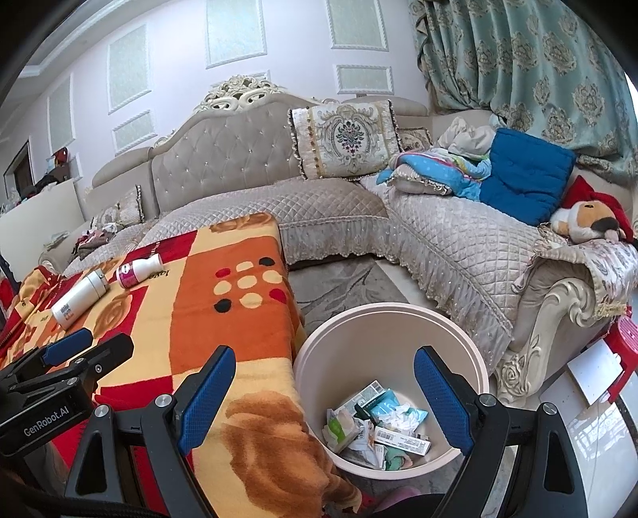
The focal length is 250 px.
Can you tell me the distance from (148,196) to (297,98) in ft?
4.40

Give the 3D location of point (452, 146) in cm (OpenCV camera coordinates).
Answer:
(65.4, -68.0, 96.4)

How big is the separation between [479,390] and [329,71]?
6.943ft

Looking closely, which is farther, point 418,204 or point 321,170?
point 321,170

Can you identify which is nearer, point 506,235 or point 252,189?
point 506,235

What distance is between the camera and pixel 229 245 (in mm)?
498

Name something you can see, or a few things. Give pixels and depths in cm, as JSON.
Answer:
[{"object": "round beige plastic bin", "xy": [393, 319], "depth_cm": 38.4}]

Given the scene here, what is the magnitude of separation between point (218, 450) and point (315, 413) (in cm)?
23.9

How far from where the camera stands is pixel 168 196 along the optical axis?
1.48m

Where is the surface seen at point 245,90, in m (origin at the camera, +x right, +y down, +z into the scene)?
(-0.550, -1.407, 1.324)

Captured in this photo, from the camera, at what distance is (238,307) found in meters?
0.32

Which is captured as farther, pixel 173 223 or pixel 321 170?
pixel 321 170

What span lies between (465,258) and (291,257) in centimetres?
82.0

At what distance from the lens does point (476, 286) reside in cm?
59.1

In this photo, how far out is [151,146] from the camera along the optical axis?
1.39 metres

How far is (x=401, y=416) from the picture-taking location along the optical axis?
41.0 cm

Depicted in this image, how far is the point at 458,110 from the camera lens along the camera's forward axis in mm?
1289

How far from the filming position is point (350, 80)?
1.45 metres
